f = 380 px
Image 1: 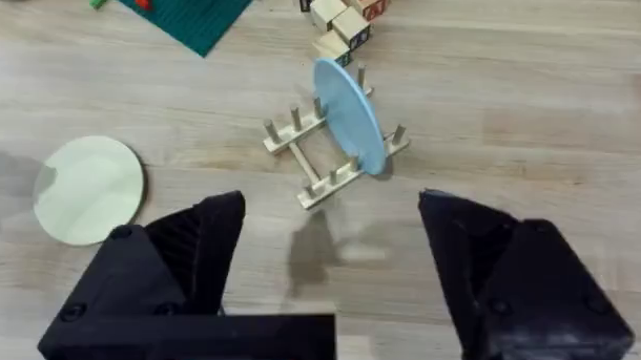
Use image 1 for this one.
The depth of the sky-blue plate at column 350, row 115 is 336 millimeters.
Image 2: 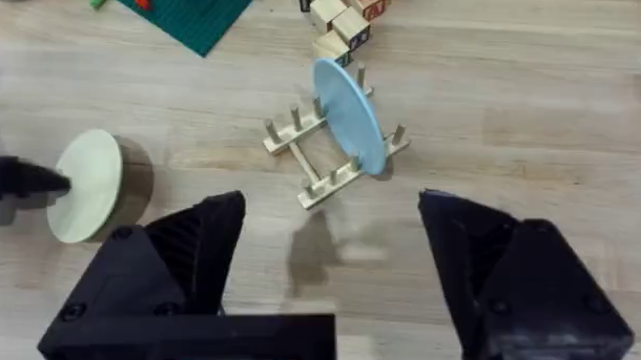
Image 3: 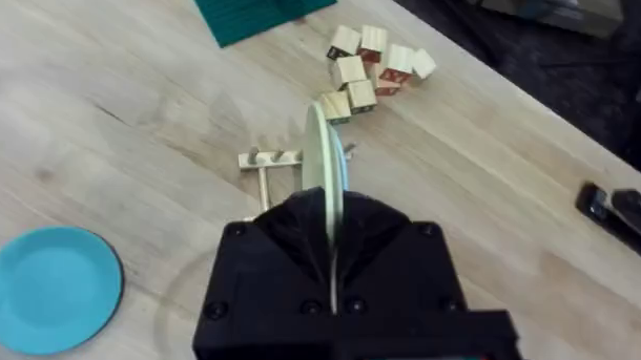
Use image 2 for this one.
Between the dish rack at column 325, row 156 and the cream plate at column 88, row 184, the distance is 248 millimeters.
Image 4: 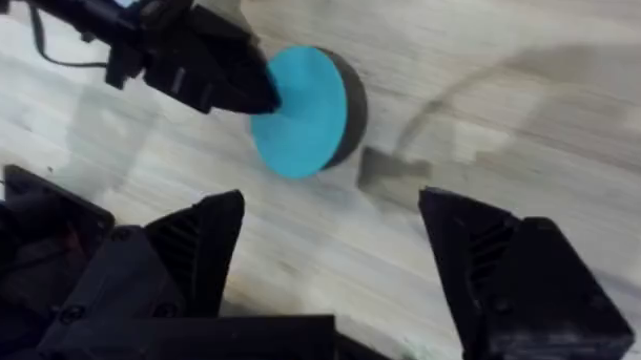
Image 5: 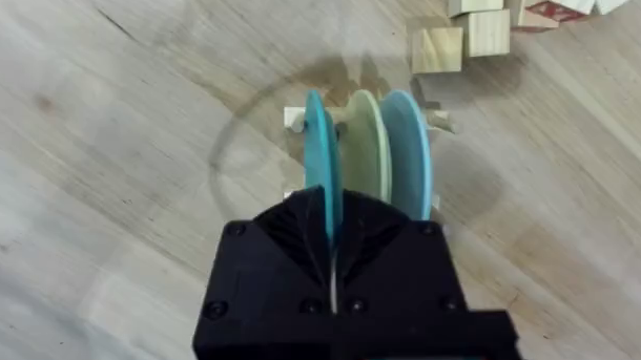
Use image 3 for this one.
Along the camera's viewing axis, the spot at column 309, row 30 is 467 millimeters out.
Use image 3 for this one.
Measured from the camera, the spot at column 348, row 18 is 481 millimeters away.
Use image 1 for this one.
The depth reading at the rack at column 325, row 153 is 405 millimeters.
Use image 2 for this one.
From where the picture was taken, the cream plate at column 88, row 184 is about 406 millimeters away.
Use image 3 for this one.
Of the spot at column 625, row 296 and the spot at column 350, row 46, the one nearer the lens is the spot at column 350, row 46.
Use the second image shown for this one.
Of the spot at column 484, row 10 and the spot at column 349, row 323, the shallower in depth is the spot at column 349, row 323.
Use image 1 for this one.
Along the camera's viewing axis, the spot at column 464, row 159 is 397 millimeters out.
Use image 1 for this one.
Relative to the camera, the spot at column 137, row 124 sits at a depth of 424 millimeters.
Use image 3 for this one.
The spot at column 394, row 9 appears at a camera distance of 498 millimeters.
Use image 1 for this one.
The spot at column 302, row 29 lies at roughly 437 millimeters from the camera.
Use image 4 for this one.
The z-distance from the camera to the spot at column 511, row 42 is 281 millimeters.
